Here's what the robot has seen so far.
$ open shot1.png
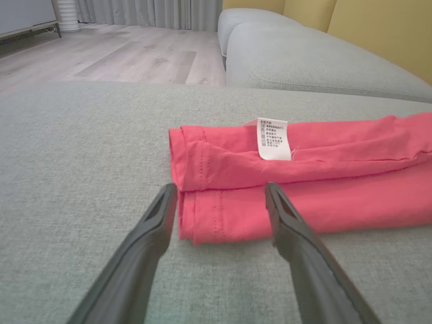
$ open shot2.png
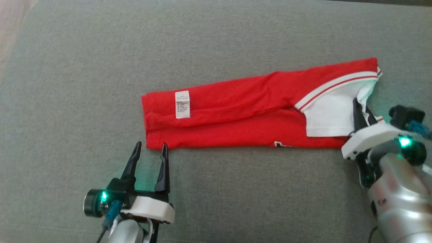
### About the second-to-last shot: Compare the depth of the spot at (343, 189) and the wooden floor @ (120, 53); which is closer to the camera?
the spot at (343, 189)

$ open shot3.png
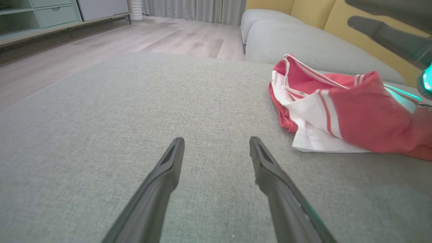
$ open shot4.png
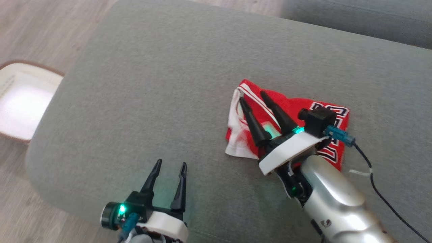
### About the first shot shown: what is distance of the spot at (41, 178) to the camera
The spot at (41, 178) sits about 6.8 in away.

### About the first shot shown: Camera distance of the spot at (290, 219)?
Maybe 3.3 in.

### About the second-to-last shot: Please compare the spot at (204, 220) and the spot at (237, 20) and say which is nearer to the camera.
That's the spot at (204, 220).

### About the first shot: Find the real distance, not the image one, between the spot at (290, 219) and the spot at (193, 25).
Roughly 141.8 in.

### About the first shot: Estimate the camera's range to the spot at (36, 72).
Around 56.8 in.

